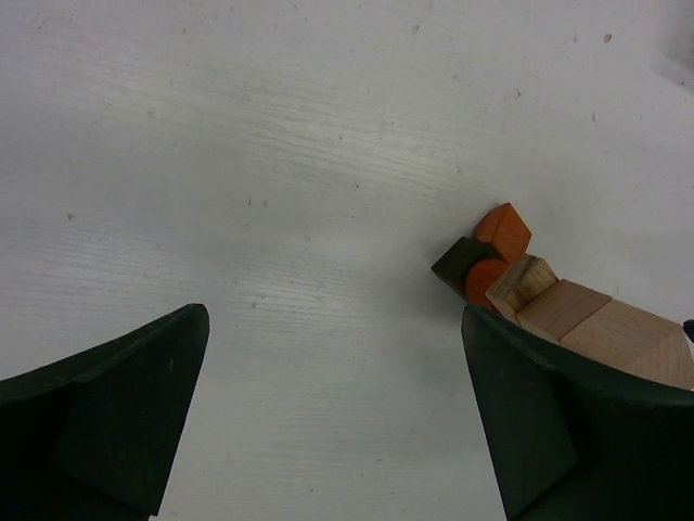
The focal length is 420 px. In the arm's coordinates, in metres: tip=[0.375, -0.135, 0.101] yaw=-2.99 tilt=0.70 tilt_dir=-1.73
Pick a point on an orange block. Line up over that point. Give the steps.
Orange block: pixel (502, 228)
Where the gripper would land: (293, 276)
Gap right in the image ≈ 0.123 m
Gap up in the image ≈ 0.027 m
Image right, in the arm's axes = (cos(yaw), sin(yaw)) = (cos(-2.99), sin(-2.99)) = (-0.989, -0.151)
Image up, in the arm's axes = (-sin(yaw), cos(yaw)) = (0.151, -0.989)
Move = gap right · image right + gap up · image up = 0.123 · (-0.989, -0.151) + 0.027 · (0.151, -0.989) = (-0.118, -0.045) m
Goal = tip + move = (0.375, -0.135) + (-0.118, -0.045) = (0.257, -0.180) m
Distance to move = √((-0.118)² + (-0.045)²) = 0.126 m
Already lined up (within 0.02 m)? 0.126 ≥ 0.02, so no
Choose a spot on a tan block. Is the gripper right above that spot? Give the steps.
Tan block: pixel (528, 277)
Where the gripper would land: (293, 276)
Gap right in the image ≈ 0.102 m
Gap up in the image ≈ 0.010 m
Image right, in the arm's axes = (cos(yaw), sin(yaw)) = (cos(-2.99), sin(-2.99)) = (-0.989, -0.151)
Image up, in the arm's axes = (-sin(yaw), cos(yaw)) = (0.151, -0.989)
Move = gap right · image right + gap up · image up = 0.102 · (-0.989, -0.151) + 0.010 · (0.151, -0.989) = (-0.099, -0.025) m
Goal = tip + move = (0.375, -0.135) + (-0.099, -0.025) = (0.276, -0.160) m
Distance to move = √((-0.099)² + (-0.025)²) = 0.102 m
Lined up (within 0.02 m)? 0.102 ≥ 0.02, so no
